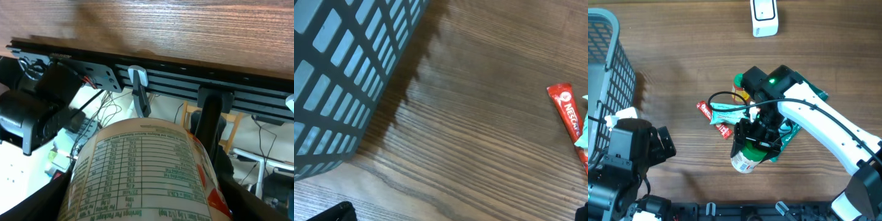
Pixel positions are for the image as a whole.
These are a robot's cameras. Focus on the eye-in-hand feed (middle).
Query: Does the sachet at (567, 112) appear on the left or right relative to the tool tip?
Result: Right
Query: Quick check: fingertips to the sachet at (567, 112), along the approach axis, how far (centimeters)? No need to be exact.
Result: 23 cm
